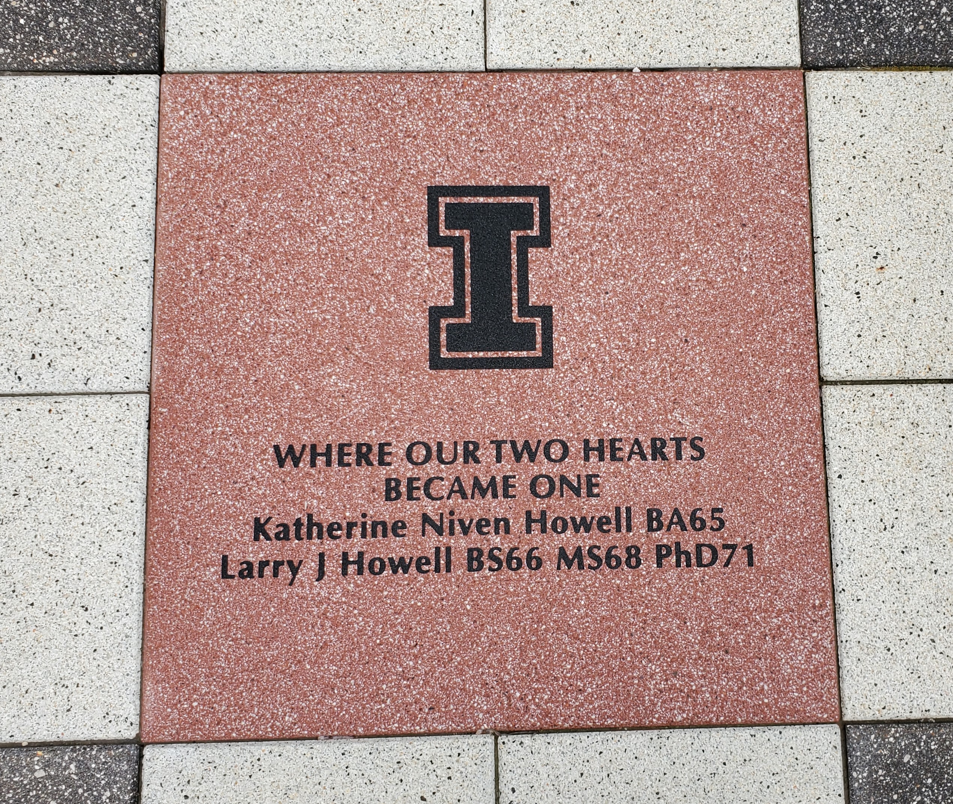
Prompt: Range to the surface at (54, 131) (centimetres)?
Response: 71.8 centimetres.

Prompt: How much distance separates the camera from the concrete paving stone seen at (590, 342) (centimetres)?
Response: 71.2 centimetres.

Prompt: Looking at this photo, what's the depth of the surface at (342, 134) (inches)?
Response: 28.5 inches.

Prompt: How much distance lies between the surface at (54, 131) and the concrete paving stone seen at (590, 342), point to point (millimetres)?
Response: 526 millimetres.

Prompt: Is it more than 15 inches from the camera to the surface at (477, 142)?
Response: Yes.

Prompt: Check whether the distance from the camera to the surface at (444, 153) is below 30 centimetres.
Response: No.

